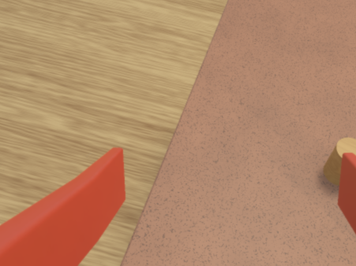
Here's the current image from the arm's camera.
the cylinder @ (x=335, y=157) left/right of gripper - right
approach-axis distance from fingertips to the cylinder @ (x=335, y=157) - 21 centimetres
